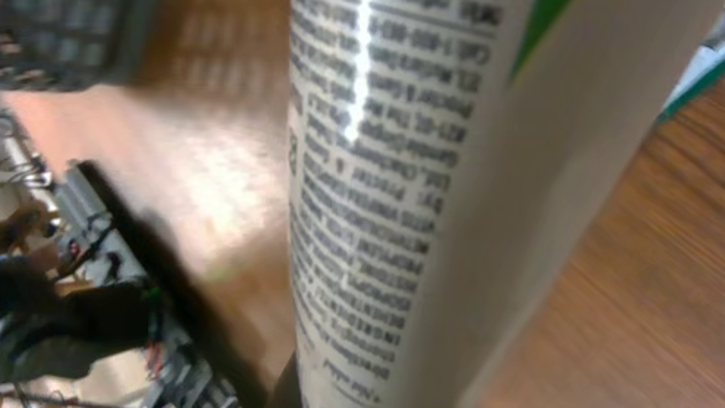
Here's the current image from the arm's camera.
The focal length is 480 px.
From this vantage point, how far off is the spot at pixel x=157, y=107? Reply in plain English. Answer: 46.9 centimeters, roughly.
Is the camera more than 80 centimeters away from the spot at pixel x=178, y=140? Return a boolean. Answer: false
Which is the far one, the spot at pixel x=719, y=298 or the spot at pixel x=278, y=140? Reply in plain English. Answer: My answer is the spot at pixel x=278, y=140.
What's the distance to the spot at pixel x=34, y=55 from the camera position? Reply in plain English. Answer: About 39.1 centimeters from the camera.
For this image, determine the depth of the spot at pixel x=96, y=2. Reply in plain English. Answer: It's about 40.5 centimeters away.
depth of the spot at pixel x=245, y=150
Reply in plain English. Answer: Roughly 40.8 centimeters from the viewpoint.
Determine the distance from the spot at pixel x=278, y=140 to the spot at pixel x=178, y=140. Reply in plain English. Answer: 12.7 centimeters
